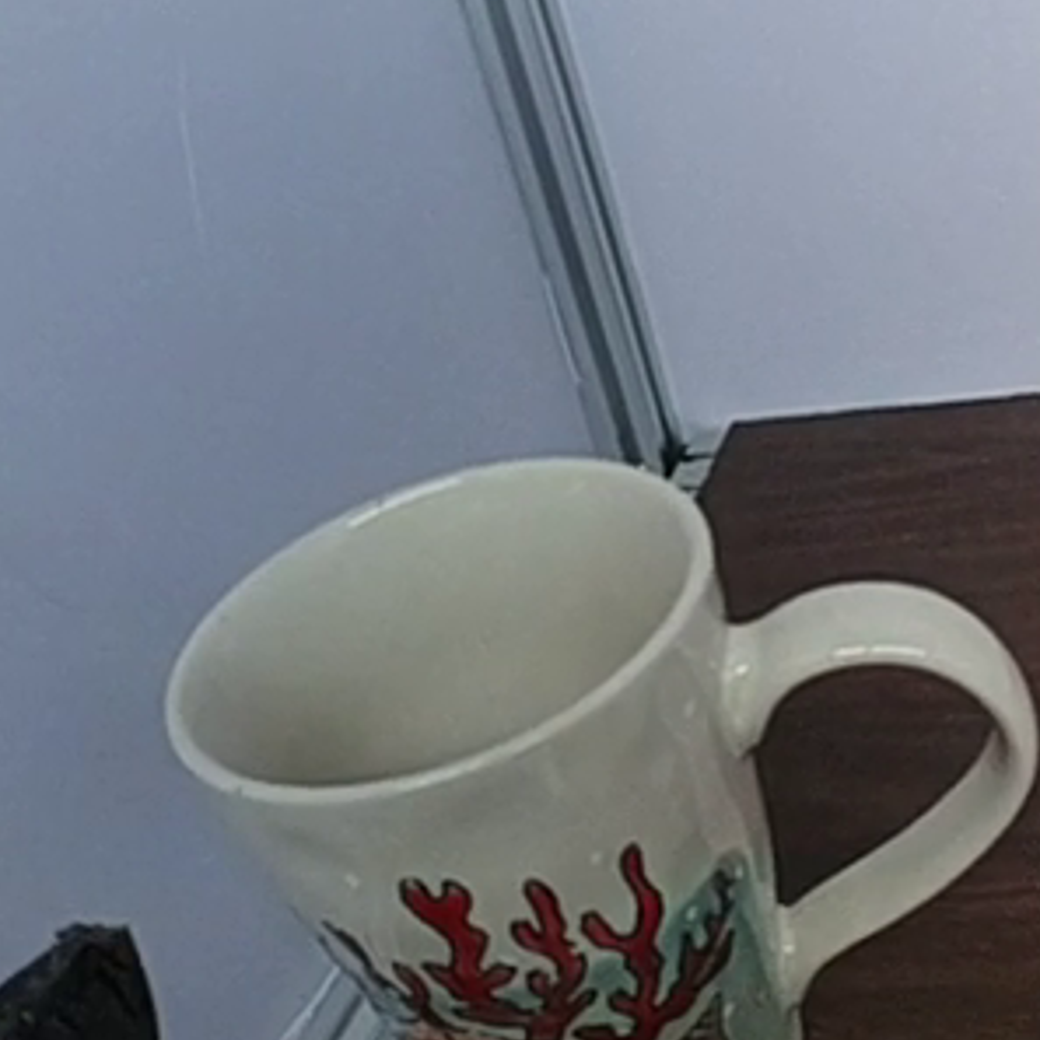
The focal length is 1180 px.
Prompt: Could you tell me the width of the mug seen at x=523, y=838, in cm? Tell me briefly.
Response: The estimated width of the mug seen at x=523, y=838 is 12.1 cm.

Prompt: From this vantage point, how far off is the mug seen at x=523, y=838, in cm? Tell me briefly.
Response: The camera sees the mug seen at x=523, y=838 at a depth of 15.0 cm.

